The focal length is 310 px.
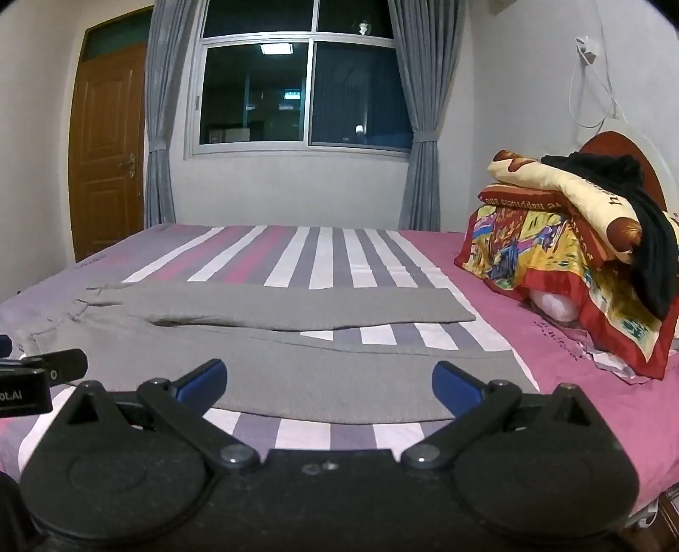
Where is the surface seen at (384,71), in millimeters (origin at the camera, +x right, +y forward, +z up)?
(416, 1782, 1607)

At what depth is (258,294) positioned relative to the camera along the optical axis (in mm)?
635

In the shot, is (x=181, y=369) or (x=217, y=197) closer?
(x=181, y=369)

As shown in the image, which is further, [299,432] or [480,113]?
[480,113]

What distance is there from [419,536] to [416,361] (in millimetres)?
431

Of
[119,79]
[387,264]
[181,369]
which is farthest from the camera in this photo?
[119,79]

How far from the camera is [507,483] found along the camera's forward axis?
4.3 cm

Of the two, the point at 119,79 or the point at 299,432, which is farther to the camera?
the point at 119,79

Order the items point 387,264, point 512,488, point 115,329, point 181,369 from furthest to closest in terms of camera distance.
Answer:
1. point 387,264
2. point 115,329
3. point 181,369
4. point 512,488

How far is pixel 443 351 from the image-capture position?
47.1cm

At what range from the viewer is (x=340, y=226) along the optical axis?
6.969 ft

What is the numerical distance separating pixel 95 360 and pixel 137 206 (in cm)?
199.3

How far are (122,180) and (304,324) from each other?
7.048 feet

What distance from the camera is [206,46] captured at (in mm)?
1601

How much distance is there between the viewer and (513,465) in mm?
47

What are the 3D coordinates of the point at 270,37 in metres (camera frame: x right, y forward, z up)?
(-0.409, 1.638, 1.858)

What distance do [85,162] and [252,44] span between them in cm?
155.4

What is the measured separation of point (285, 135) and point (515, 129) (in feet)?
4.900

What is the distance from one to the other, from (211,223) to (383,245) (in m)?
1.420

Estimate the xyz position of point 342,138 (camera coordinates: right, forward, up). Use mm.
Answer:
(107, 1954, 1091)

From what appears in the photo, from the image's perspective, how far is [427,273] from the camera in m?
0.839

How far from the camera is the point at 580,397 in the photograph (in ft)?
0.223

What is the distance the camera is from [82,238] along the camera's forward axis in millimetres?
1919
